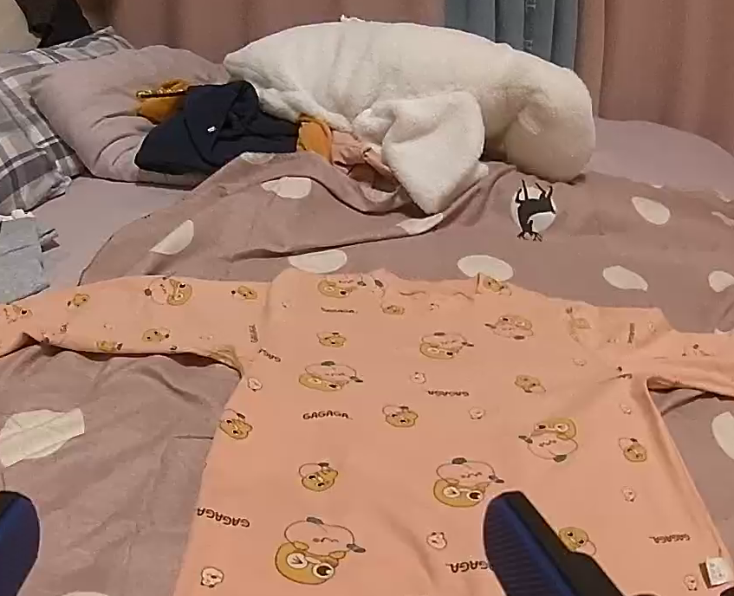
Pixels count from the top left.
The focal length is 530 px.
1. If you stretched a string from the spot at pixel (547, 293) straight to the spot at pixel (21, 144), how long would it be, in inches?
28.9in.
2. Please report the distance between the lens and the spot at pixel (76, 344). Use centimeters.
37.9cm.
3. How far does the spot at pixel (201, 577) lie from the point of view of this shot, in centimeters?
22.8cm.
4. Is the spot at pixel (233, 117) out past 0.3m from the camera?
Yep.
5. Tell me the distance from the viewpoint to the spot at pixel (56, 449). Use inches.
11.3in.
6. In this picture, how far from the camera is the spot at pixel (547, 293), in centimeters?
55.9cm.
